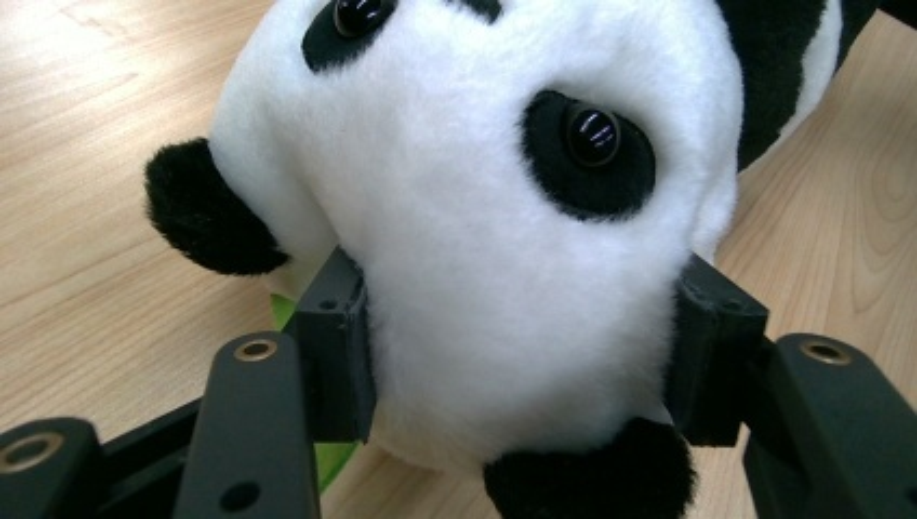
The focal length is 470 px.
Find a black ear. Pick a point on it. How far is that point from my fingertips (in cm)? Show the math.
Where the fingertips would meet: pixel (498, 290), depth ~ 11.4 cm
Black ear: pixel (202, 217), depth ~ 9.7 cm
Ahead = object depth - fingertip depth = 9.7 - 11.4 = -1.7 cm
Right of the fingertips ~ -6.3 cm
Down from the fingertips ~ -1.6 cm
Straight-line distance = sqrt(ahead**2 + right**2 + down**2) = sqrt((-1.7)**2 + (-6.3)**2 + (-1.6)**2) = 6.7 cm
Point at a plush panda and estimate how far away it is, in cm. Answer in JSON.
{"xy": [504, 143], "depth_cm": 8.1}
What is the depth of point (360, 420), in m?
0.08
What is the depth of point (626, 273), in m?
0.07
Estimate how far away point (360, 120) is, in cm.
8.9
